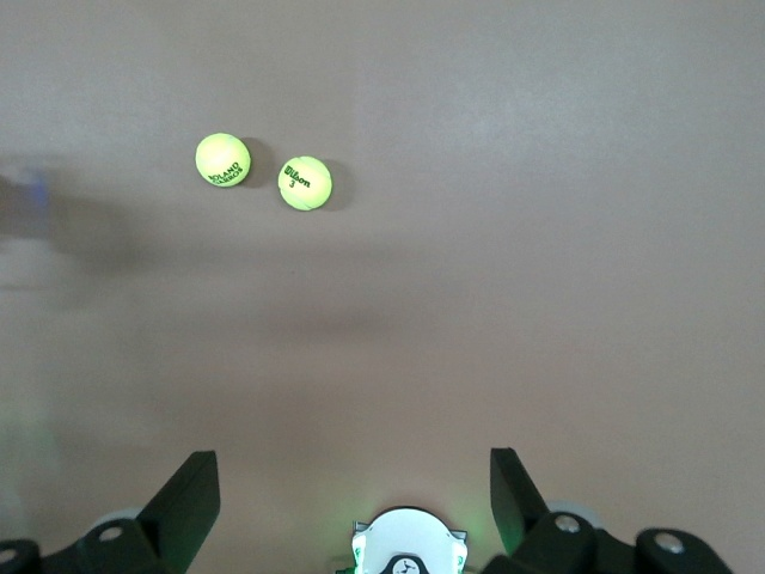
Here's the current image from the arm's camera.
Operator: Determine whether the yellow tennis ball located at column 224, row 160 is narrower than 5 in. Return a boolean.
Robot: True
